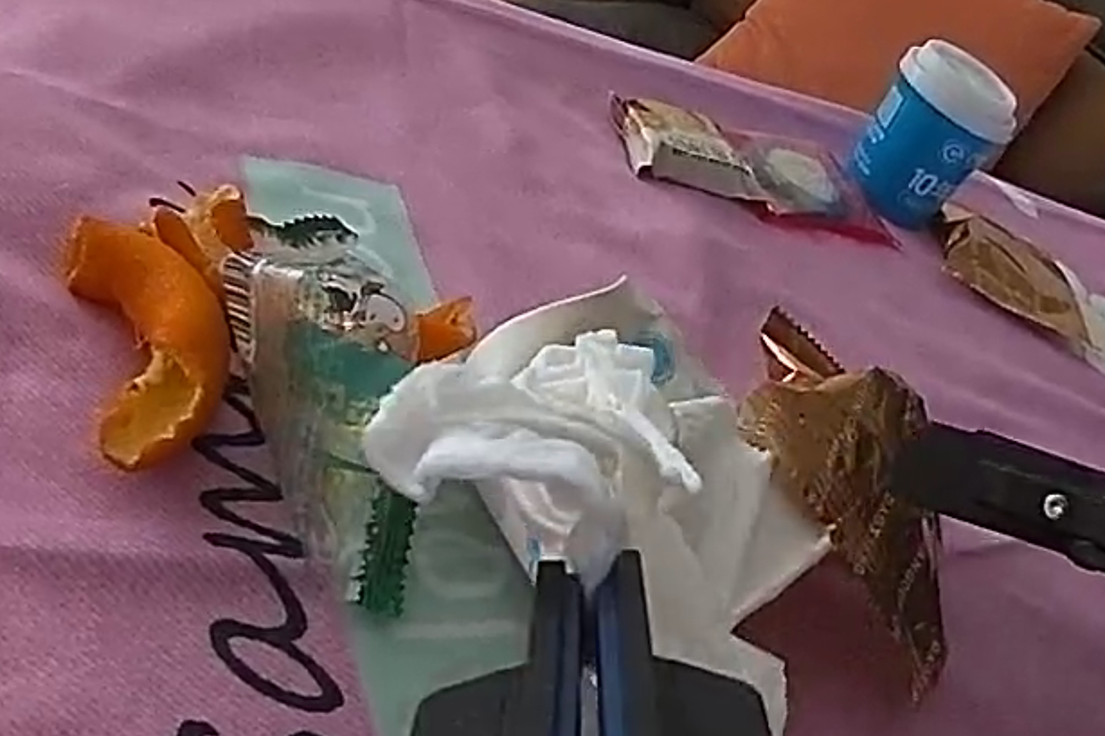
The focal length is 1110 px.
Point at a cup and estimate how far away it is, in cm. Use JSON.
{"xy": [942, 121], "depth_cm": 46.2}
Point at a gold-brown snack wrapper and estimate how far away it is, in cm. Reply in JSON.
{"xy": [852, 414], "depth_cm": 24.3}
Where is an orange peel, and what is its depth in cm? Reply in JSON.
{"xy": [121, 269], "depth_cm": 21.8}
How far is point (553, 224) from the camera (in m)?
0.333
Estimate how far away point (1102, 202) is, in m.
1.329
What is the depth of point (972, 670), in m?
0.271
